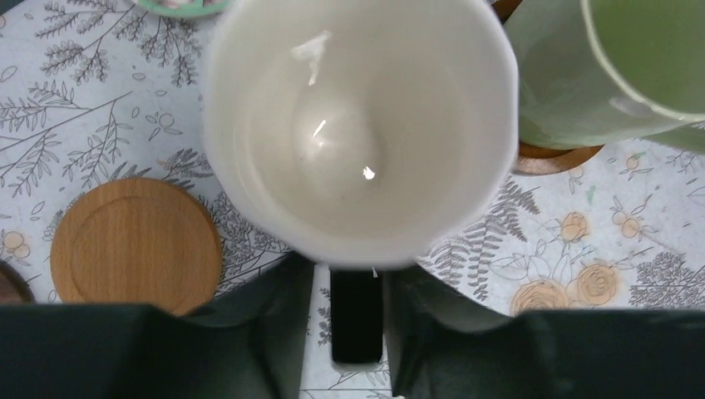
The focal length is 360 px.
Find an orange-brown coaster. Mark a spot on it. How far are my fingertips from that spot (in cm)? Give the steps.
Where the fingertips would meet: at (348, 248), depth ≈ 14.9 cm
Orange-brown coaster: at (135, 247), depth ≈ 19.7 cm
Ahead = object depth - fingertip depth = 19.7 - 14.9 = 4.8 cm
Right of the fingertips ≈ -11.9 cm
Down from the fingertips ≈ 0.6 cm
Distance = sqrt(ahead^2 + right^2 + down^2) = sqrt(4.8^2 + (-11.9)^2 + 0.6^2) = 12.8 cm
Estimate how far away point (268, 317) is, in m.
0.07
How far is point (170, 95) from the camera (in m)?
0.20
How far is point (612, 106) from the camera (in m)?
0.13
